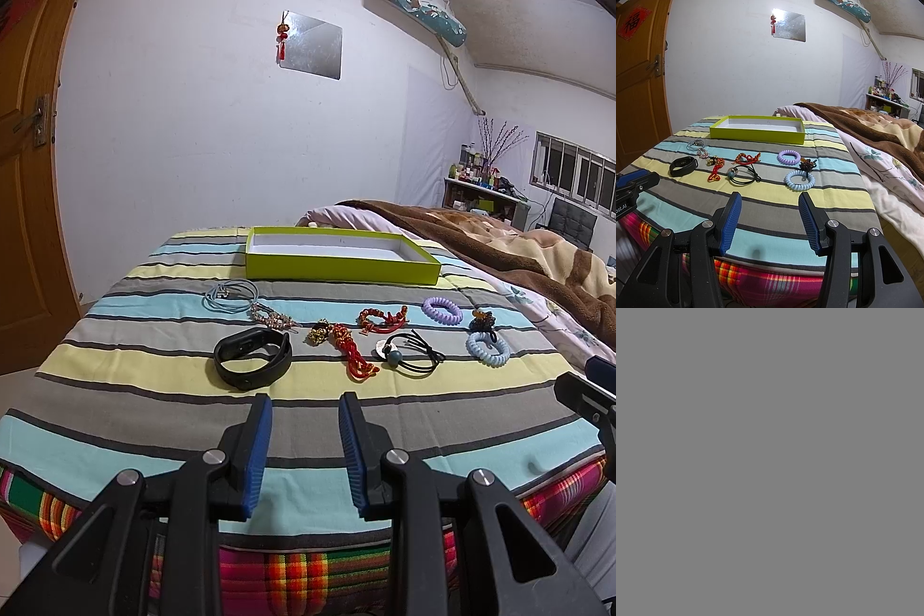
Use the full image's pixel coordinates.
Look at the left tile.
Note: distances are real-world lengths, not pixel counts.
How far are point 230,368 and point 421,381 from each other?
6.19 inches

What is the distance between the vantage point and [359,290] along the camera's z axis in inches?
14.34

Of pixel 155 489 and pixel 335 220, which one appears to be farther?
pixel 335 220

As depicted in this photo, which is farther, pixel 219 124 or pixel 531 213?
pixel 531 213

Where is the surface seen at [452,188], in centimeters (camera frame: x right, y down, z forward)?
(130.1, -110.4, 225.2)

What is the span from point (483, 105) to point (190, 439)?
330.6 cm

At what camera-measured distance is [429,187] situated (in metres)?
2.151

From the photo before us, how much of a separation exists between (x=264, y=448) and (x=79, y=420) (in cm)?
16.6

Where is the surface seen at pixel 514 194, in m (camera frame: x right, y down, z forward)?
(1.663, -0.946, 1.794)

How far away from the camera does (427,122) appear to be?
5.923 feet

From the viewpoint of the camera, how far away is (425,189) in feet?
6.988

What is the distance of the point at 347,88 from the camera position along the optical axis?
1.348 m

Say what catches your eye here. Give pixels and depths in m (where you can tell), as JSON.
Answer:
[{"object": "striped cloth", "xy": [156, 426], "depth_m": 0.162}, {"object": "red knotted charm", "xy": [351, 353], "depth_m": 0.243}, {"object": "black wristband", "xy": [253, 358], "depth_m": 0.237}, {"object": "purple coil tie", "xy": [441, 309]}, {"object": "bead", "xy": [410, 353], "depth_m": 0.259}, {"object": "green box", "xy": [341, 270], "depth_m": 0.377}]

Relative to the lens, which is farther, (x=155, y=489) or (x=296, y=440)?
(x=296, y=440)

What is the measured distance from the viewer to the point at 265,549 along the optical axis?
0.103 meters

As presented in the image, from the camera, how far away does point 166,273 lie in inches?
14.70

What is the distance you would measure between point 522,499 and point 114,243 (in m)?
1.473

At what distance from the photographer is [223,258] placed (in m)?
0.433
